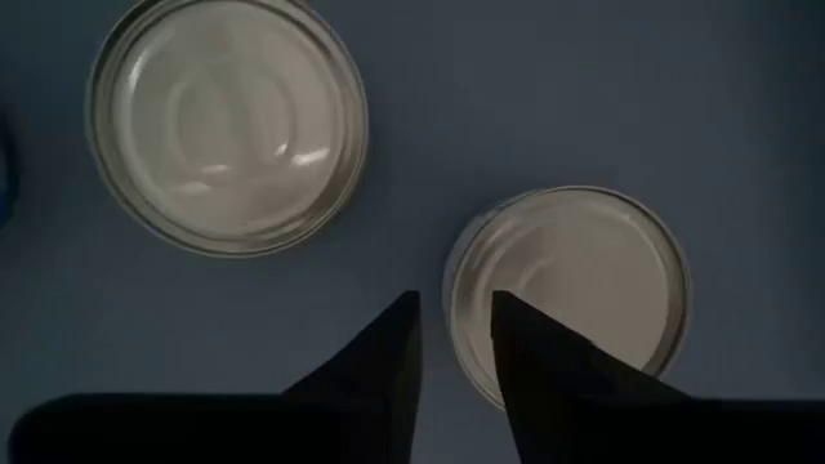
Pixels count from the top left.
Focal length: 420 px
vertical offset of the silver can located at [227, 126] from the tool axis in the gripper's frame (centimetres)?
Up 4.1 centimeters
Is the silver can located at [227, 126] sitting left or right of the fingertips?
Left
